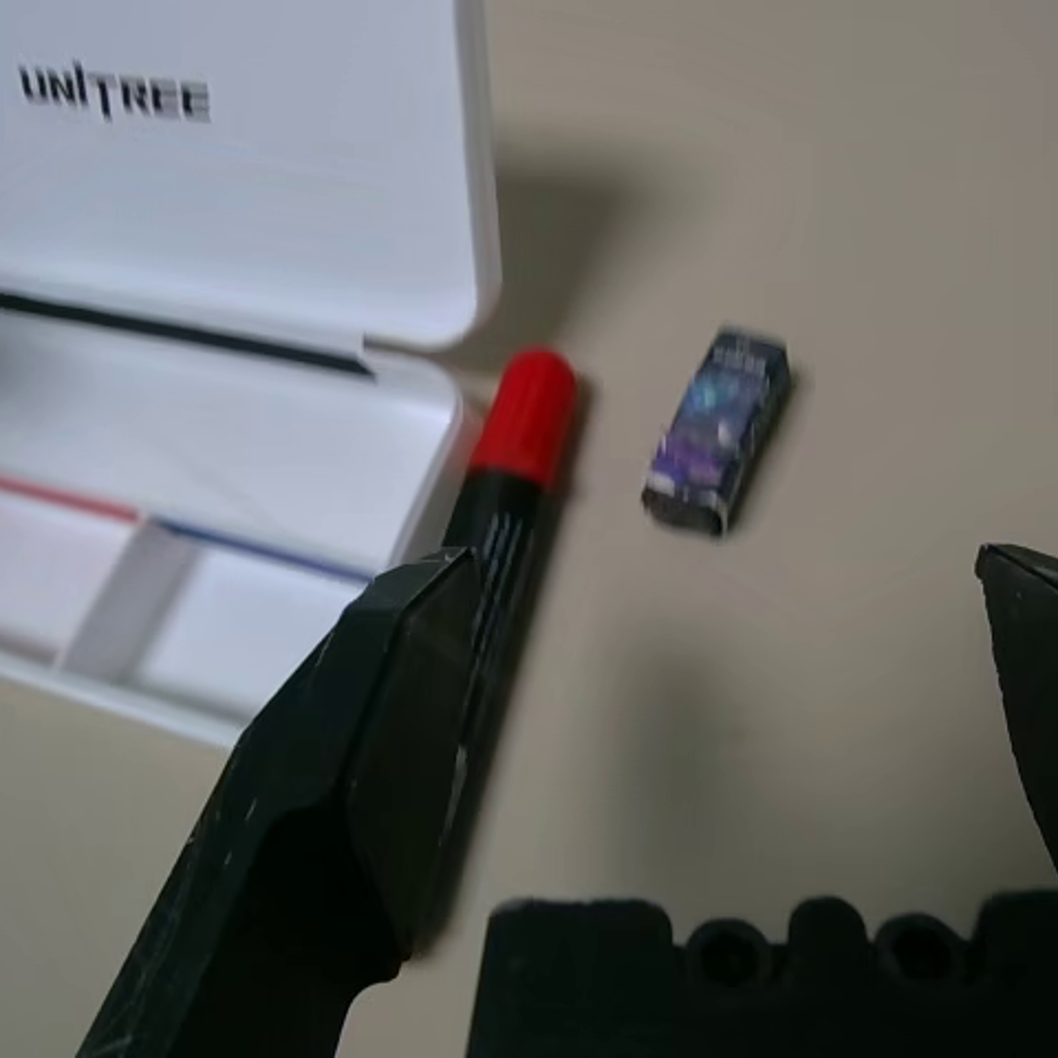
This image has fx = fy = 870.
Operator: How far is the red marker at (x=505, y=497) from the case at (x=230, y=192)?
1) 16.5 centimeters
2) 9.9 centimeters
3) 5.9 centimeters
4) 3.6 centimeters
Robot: 2
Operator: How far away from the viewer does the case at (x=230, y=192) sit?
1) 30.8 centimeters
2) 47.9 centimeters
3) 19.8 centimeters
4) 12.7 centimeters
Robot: 3
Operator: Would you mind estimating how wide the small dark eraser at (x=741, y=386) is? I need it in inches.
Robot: 0.7 inches.
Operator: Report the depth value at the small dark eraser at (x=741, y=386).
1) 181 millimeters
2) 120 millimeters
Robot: 1
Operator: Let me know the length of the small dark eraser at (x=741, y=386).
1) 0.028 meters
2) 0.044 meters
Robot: 2
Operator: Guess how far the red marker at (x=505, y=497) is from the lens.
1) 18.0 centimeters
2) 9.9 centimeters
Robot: 1
